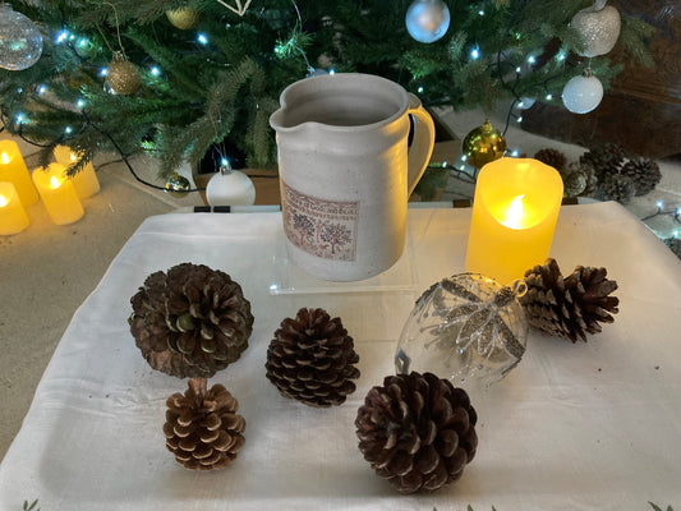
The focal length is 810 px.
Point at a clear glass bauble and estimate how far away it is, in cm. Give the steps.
Position in the image: (464, 331)
Edges: (395, 353), (524, 314)
Apparent span = sqrt((524 - 395)^2 + (353 - 314)^2) = 135 px
Actual span: about 9.4 cm
Depth = focal length * actual span / apparent span = 810 * 9.4 / 135 = 56.4 cm
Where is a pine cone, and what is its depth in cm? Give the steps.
Position in the image: (191, 321)
Edges: (132, 316), (252, 326)
Apparent span = sqrt((252 - 132)^2 + (326 - 316)^2) = 120 px
Actual span: about 8.3 cm
Depth = focal length * actual span / apparent span = 810 * 8.3 / 120 = 56.0 cm
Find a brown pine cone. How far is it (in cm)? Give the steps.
Position in the image: (417, 431)
Edges: (364, 400), (469, 461)
Apparent span = sqrt((469 - 364)^2 + (461 - 400)^2) = 121 px
Actual span: about 7.4 cm
Depth = focal length * actual span / apparent span = 810 * 7.4 / 121 = 49.5 cm
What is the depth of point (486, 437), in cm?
54.4
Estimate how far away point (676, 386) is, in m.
0.57
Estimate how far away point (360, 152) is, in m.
0.55
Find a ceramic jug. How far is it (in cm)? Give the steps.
Position in the image: (349, 173)
Edges: (339, 280), (354, 73)
Apparent span = sqrt((354 - 339)^2 + (280 - 73)^2) = 208 px
Actual span: about 14.9 cm
Depth = focal length * actual span / apparent span = 810 * 14.9 / 208 = 58.0 cm
